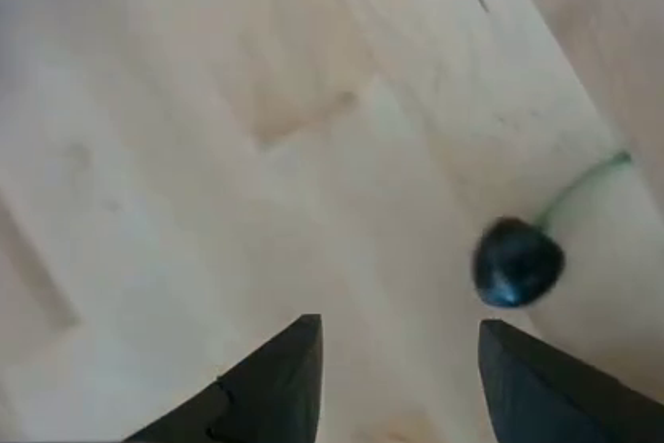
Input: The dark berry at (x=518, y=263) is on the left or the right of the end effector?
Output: right
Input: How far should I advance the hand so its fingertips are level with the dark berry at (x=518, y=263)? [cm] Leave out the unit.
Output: 2.9
